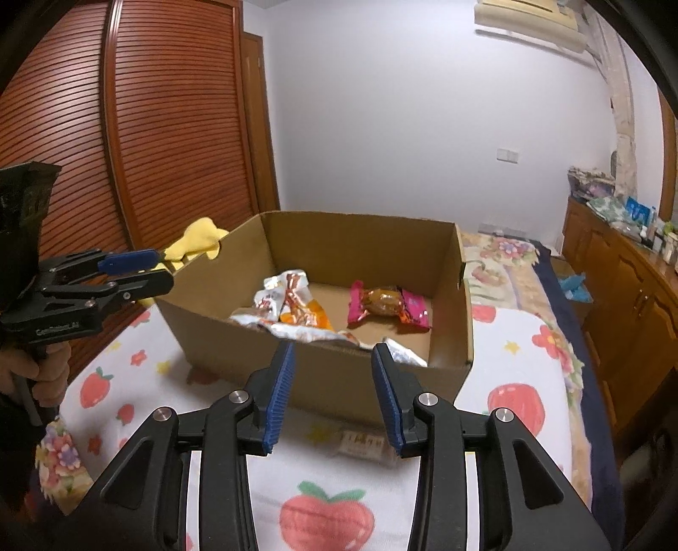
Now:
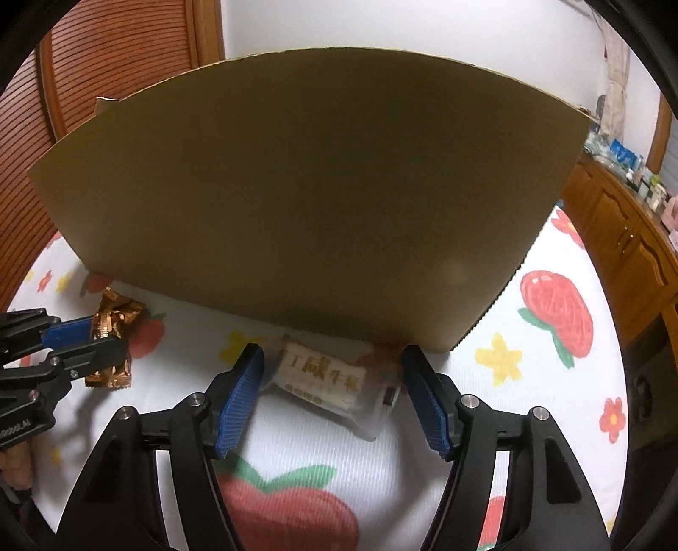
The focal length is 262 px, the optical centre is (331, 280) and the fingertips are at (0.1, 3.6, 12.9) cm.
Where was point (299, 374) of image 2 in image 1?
[353, 443]
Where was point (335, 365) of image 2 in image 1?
[369, 436]
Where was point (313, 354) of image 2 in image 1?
[358, 433]
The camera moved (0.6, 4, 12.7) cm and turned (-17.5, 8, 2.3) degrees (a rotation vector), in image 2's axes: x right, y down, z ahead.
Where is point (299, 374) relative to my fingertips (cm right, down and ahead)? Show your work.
In image 1: (353, 443)
Lens distortion: too large to triangulate
Depth ≈ 11.0 cm
Right of the camera ≈ -1.4 cm
Down from the camera ≈ 4.2 cm
From the fingertips = (right, down, depth) - fingertips = (-1.4, 4.2, 11.0) - (0.1, 3.6, 12.9) = (-1.5, 0.6, -1.9) cm
Is that point where the fingertips would close? yes
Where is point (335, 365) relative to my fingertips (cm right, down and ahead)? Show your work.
In image 1: (369, 436)
Lens distortion: too large to triangulate
Depth ≈ 11.0 cm
Right of the camera = (x - centre x) * depth / focal length = (335 - 331) * 11.0 / 262 = 0.2 cm
Down from the camera = (y - centre y) * depth / focal length = (365 - 280) * 11.0 / 262 = 3.6 cm
From the fingertips = (right, down, depth) - fingertips = (0.2, 3.6, 11.0) - (0.1, 3.6, 12.9) = (0.1, 0.0, -1.9) cm
Is that point where the fingertips would close? yes
